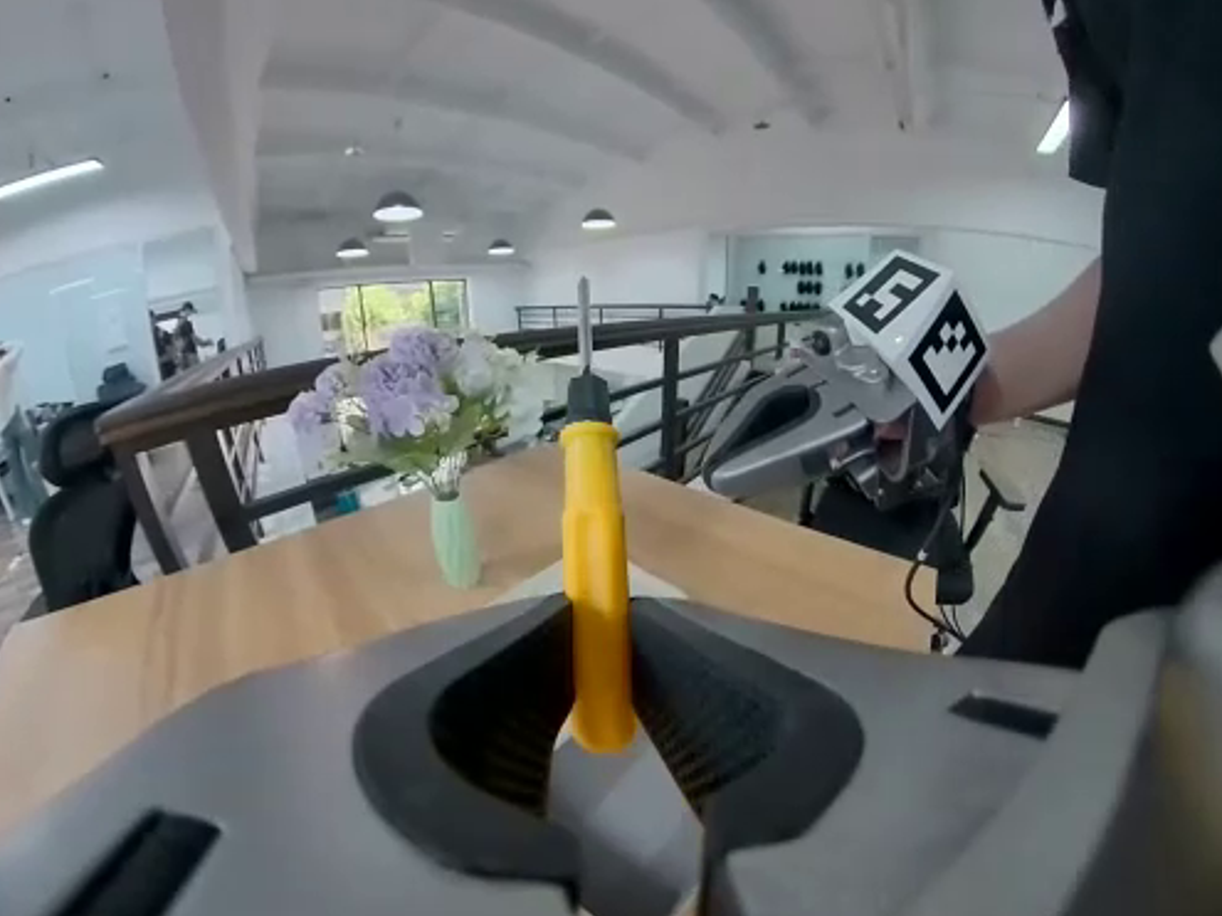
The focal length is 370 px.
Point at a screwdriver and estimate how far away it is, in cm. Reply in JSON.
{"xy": [596, 574], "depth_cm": 10.9}
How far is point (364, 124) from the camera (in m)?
2.98
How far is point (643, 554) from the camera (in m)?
0.51
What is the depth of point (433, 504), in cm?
41.7
